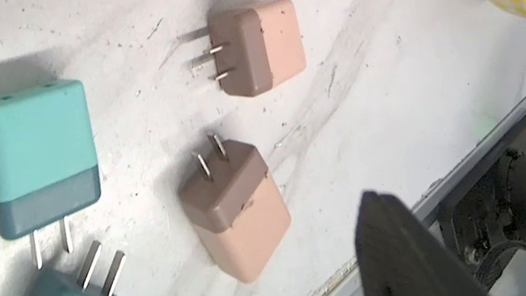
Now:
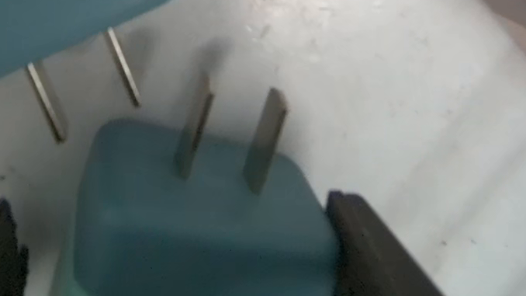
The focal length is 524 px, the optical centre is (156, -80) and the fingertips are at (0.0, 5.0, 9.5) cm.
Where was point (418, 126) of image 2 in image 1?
[162, 281]
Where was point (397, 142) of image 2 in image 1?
[154, 290]
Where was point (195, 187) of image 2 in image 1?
[90, 289]
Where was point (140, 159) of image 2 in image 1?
[71, 277]
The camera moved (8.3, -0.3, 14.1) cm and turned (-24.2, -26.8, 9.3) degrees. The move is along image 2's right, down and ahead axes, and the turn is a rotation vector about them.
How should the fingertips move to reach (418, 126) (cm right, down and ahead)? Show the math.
Same point in image 1: (162, 281)
Lens distortion: small, but non-square pixels can throw off triangulation
Depth ≈ 10.7 cm
Right of the camera ≈ 5.3 cm
Down from the camera ≈ 3.9 cm
From the fingertips = (right, down, depth) − fingertips = (5.3, 3.9, 10.7) − (0.0, 5.0, 9.5) = (5.3, -1.1, 1.2) cm
Would closing now pinch that exact spot? no
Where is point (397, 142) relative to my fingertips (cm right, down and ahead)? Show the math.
Same point in image 1: (154, 290)
Lens distortion: small, but non-square pixels can throw off triangulation
Depth ≈ 10.7 cm
Right of the camera ≈ 4.9 cm
Down from the camera ≈ 4.2 cm
From the fingertips = (right, down, depth) − fingertips = (4.9, 4.2, 10.7) − (0.0, 5.0, 9.5) = (4.9, -0.8, 1.2) cm
Would closing now pinch that exact spot? maybe
